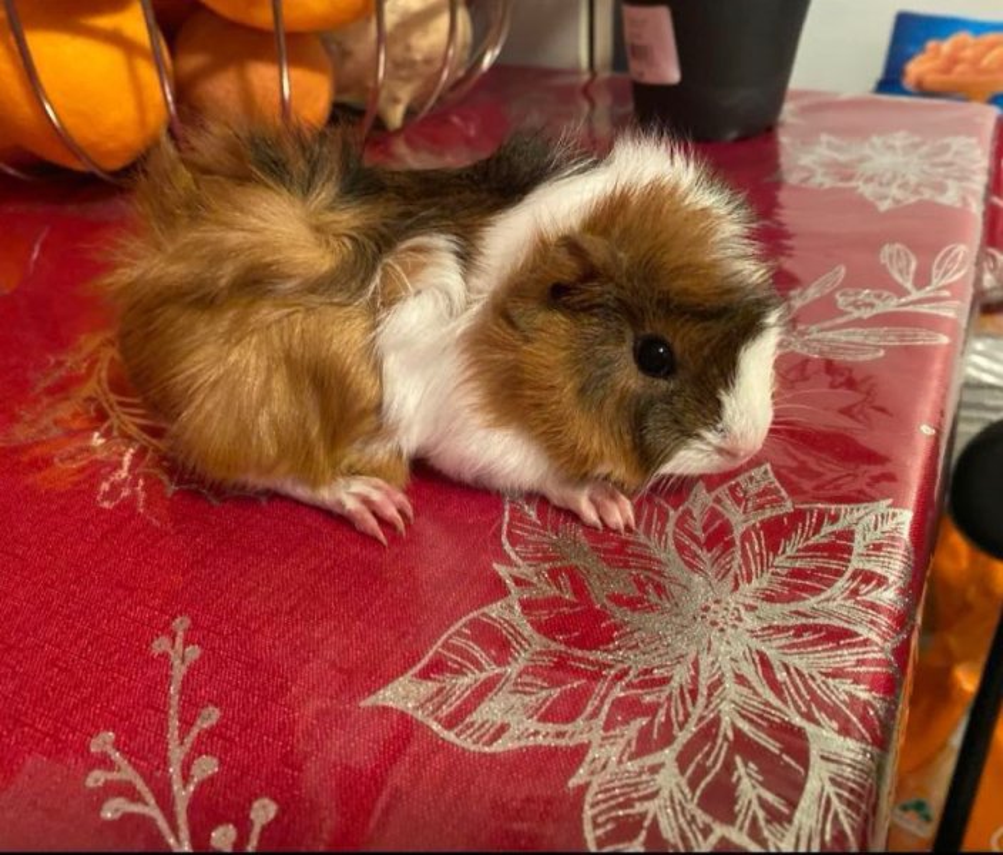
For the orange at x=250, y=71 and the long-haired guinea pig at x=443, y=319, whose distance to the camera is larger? The orange.
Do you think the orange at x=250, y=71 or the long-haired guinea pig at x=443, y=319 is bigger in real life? The long-haired guinea pig.
